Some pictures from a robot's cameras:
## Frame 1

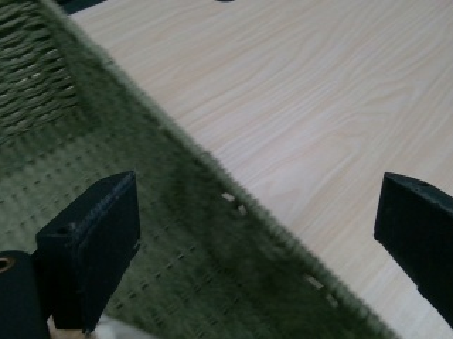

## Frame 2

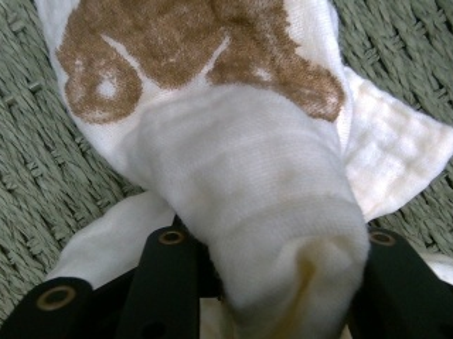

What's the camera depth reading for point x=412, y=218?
12.1cm
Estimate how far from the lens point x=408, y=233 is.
11.8cm
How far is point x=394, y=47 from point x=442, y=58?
2.1cm
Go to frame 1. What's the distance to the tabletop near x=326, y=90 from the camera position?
33.5cm
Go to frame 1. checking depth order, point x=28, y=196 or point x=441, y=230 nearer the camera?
Point x=441, y=230
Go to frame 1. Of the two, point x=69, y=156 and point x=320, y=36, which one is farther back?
Point x=320, y=36
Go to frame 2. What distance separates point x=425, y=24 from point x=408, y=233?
8.5cm
